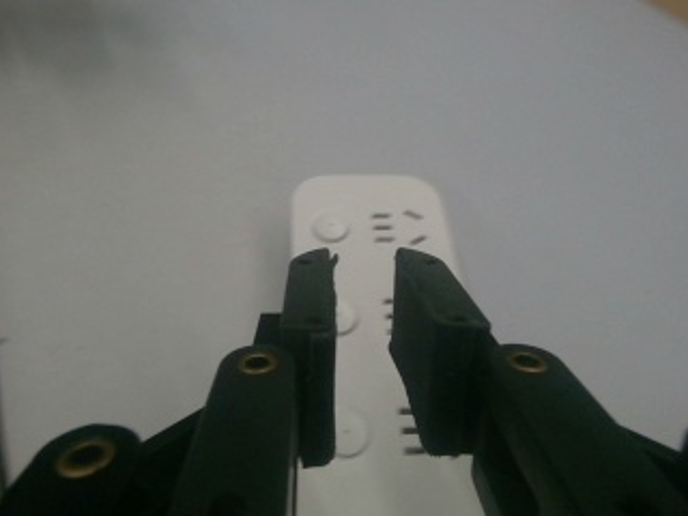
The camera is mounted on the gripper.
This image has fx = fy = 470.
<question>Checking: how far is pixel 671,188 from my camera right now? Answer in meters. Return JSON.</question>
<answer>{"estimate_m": 0.284}</answer>
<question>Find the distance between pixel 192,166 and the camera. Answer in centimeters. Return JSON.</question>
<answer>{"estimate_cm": 25.5}</answer>
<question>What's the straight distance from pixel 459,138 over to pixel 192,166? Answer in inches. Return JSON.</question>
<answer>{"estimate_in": 6.3}</answer>
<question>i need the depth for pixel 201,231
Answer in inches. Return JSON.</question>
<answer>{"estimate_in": 9.1}</answer>
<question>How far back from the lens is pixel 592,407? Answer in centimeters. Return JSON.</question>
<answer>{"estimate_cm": 6.5}</answer>
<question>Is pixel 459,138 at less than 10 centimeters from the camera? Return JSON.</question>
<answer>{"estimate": false}</answer>
